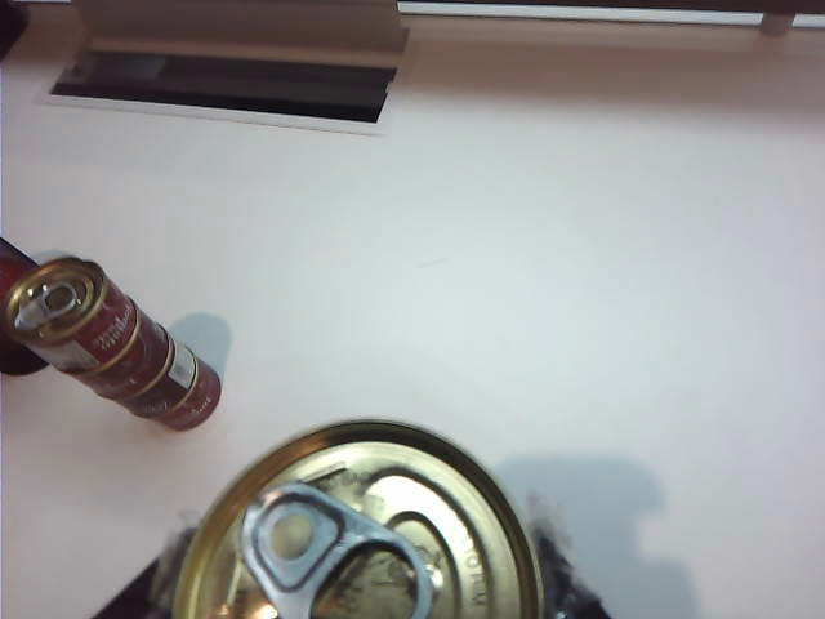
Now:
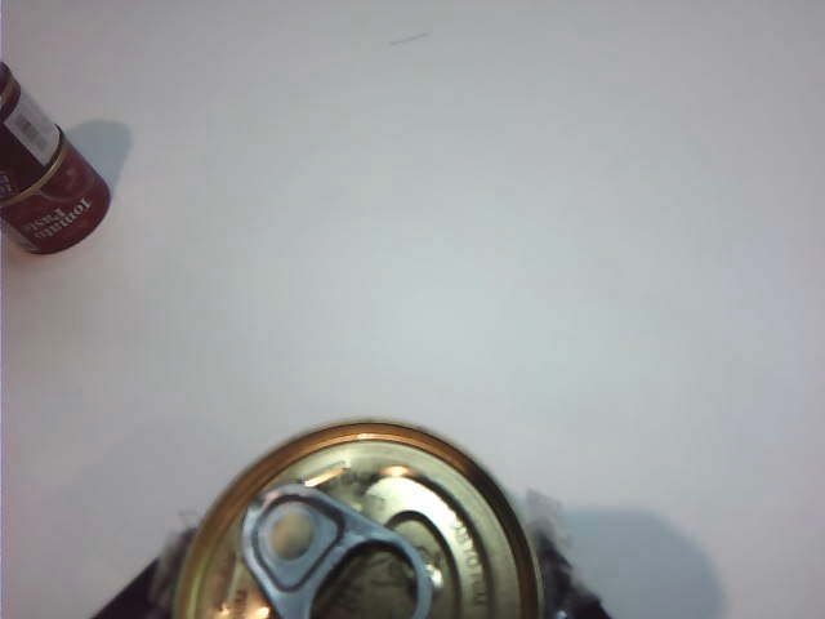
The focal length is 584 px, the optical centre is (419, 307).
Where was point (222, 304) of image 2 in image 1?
hidden
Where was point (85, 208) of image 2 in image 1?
[208, 403]
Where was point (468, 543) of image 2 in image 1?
moved
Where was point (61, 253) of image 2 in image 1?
[189, 431]
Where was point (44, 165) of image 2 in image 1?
[187, 388]
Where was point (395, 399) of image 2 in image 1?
hidden
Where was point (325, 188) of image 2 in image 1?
[374, 393]
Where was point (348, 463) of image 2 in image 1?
moved
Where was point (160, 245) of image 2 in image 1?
[260, 431]
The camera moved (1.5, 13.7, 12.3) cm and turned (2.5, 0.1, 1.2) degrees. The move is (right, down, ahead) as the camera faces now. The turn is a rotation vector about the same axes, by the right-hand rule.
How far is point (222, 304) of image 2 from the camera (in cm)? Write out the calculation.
In image 1: hidden, so can't triangulate
Depth by eye ≈ 26.0 cm
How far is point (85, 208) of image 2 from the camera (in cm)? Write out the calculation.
In image 1: (208, 403)
Lens distortion: small
Without the rotation = (208, 403) rotated by (-2.5, -0.1, -1.2) degrees = (207, 434)
Disparity in y = 434 - 208 = 226 px
Pixels from centre = 434 - 307 = 127 px
Depth = (focal length × move down - pixels from centre × move ahead) / disparity = (584 × 13.7 - 127 × 12.3) / 226 = (8000.8 - 1562.1) / 226 = 6438.7 / 226 = 28.5 cm
